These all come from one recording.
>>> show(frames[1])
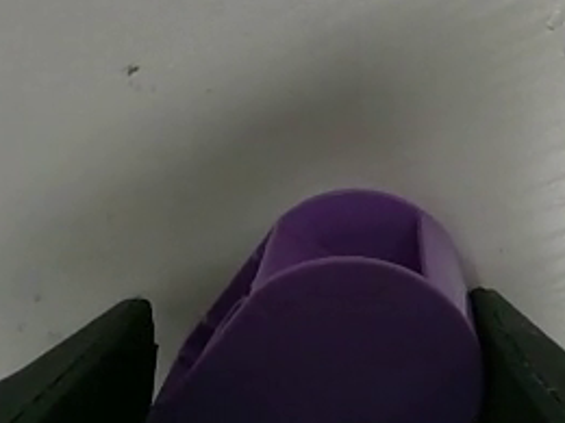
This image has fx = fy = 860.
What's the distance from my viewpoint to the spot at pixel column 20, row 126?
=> Relative to the camera, the spot at pixel column 20, row 126 sits at a depth of 152 millimeters.
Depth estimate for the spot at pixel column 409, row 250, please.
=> The distance from the camera to the spot at pixel column 409, row 250 is 143 millimeters.
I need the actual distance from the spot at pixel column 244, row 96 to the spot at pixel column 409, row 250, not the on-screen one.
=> The spot at pixel column 409, row 250 lies at a distance from the spot at pixel column 244, row 96 of about 38 millimeters.
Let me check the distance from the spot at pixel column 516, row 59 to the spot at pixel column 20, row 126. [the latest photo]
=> The actual distance between the spot at pixel column 516, row 59 and the spot at pixel column 20, row 126 is close to 85 millimeters.
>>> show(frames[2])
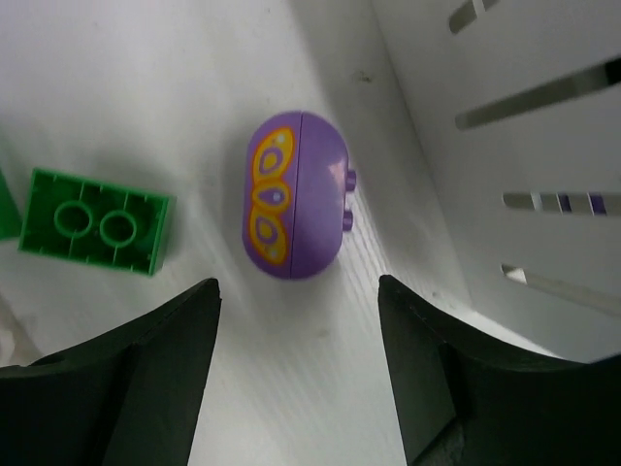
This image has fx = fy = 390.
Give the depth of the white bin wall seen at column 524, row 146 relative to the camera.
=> The camera sees the white bin wall seen at column 524, row 146 at a depth of 116 millimeters.
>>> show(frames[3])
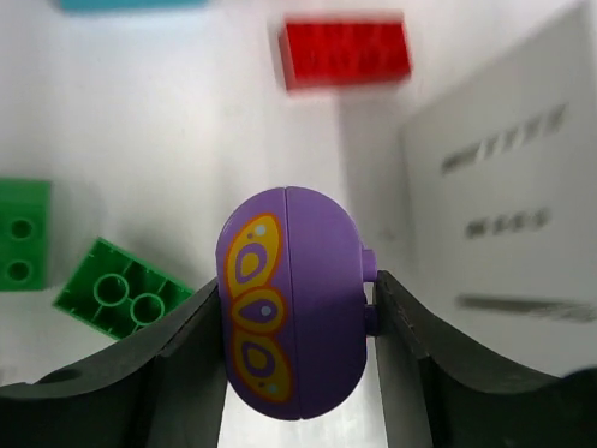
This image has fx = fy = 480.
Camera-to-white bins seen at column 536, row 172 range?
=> The distance from the camera to the white bins seen at column 536, row 172 is 158 millimeters.
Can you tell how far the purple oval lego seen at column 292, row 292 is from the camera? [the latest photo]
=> The depth of the purple oval lego seen at column 292, row 292 is 125 millimeters.
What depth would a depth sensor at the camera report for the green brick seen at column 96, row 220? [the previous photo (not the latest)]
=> The camera is separated from the green brick seen at column 96, row 220 by 144 millimeters.
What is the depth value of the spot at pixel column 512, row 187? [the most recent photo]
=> The camera is separated from the spot at pixel column 512, row 187 by 171 millimeters.
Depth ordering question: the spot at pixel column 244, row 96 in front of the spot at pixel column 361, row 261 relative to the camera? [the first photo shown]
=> Nope.
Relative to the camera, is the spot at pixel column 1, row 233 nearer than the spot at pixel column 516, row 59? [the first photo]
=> Nope.
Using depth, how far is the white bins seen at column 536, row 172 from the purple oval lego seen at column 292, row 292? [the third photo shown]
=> The white bins seen at column 536, row 172 and the purple oval lego seen at column 292, row 292 are 96 millimeters apart.
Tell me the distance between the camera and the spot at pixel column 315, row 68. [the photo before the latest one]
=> The spot at pixel column 315, row 68 sits 169 millimeters from the camera.
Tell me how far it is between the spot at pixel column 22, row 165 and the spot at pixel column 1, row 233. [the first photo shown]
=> The 3D distance between the spot at pixel column 22, row 165 and the spot at pixel column 1, row 233 comes to 14 millimeters.
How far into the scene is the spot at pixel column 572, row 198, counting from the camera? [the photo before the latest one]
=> The camera sees the spot at pixel column 572, row 198 at a depth of 106 millimeters.
